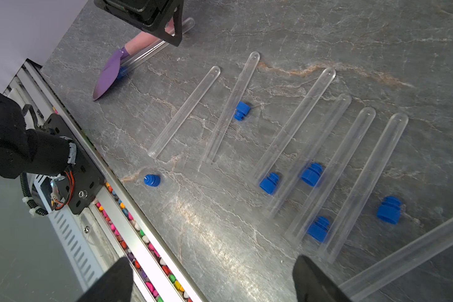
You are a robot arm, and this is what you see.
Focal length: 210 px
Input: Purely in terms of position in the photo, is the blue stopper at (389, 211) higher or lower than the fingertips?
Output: Higher.
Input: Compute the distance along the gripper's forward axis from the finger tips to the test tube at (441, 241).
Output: About 6.7 cm.
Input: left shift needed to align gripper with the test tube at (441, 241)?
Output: No.
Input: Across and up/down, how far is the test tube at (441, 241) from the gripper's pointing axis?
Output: Right: 19.4 cm; down: 5.7 cm.
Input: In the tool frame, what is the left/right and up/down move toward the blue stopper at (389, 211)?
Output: Right: 15.6 cm; down: 4.1 cm.
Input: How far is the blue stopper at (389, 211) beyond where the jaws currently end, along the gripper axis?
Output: About 8.4 cm.
